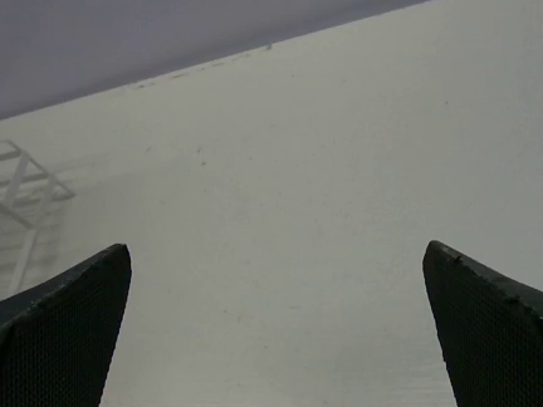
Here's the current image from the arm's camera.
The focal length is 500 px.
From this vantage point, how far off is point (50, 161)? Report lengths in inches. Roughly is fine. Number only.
32
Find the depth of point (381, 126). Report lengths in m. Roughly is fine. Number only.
0.59
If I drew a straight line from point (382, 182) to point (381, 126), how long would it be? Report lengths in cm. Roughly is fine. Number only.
8
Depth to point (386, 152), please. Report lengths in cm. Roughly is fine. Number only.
57
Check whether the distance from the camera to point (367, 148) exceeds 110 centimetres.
no
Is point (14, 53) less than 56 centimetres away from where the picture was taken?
no
